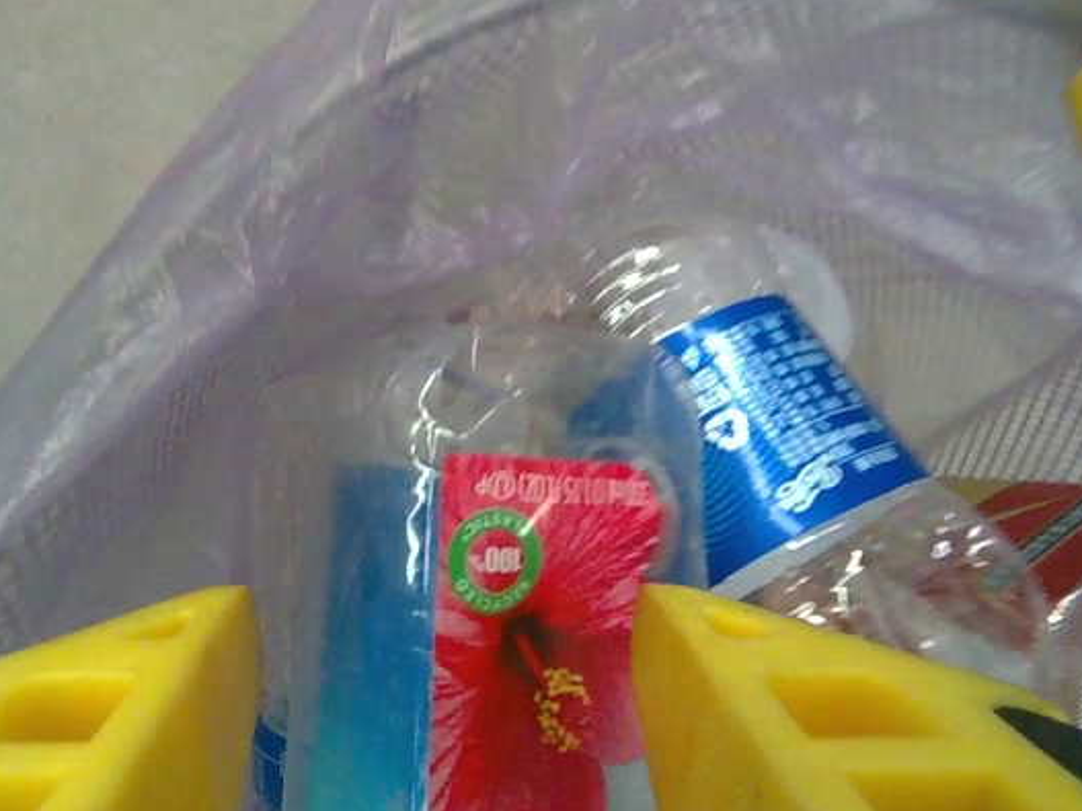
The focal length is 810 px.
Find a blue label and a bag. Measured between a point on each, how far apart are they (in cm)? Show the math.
Blue label: pixel (781, 426), depth ≈ 13.6 cm
Bag: pixel (311, 200), depth ≈ 10.1 cm
Difference in the image plane ≈ 8.1 cm
Depth difference = 13.6 - 10.1 = 3.5 cm
Distance = √(difference in the image plane² + depth difference²) = √(8.1² + 3.5²) = 8.8 cm
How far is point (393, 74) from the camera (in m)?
0.107
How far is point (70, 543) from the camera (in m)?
0.099
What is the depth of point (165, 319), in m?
0.093
